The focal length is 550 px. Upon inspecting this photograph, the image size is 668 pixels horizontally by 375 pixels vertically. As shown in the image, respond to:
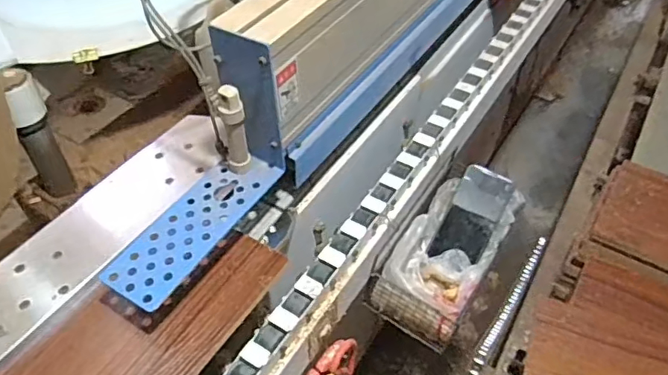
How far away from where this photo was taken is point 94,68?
2400mm

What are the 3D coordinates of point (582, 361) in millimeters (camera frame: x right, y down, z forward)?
(293, 206, 646)

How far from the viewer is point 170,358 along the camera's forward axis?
1.873ft

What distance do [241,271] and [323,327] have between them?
122 millimetres

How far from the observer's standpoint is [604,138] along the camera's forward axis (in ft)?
4.170

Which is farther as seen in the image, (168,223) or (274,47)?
(168,223)

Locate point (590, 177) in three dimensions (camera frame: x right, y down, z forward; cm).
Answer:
(56.1, -2.2, 119.9)

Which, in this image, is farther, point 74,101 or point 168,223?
point 74,101

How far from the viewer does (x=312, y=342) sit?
0.653 m

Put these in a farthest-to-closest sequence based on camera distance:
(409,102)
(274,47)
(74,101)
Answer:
(74,101)
(409,102)
(274,47)

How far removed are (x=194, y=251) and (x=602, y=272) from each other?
544 mm

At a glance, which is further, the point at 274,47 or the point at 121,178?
the point at 121,178

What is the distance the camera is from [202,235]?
60.6 cm

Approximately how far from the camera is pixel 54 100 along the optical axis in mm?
2350

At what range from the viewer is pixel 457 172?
2.932ft

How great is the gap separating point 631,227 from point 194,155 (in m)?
0.618

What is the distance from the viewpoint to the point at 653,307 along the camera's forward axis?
0.714 m

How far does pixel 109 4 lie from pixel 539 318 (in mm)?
961

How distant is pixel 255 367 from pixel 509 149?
6.168 ft

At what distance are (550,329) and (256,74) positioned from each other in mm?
466

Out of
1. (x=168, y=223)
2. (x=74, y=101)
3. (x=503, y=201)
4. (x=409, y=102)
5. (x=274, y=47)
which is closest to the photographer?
(x=274, y=47)

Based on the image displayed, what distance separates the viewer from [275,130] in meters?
0.629

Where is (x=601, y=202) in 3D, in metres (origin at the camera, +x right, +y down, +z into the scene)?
(0.400, 0.022, 0.820)
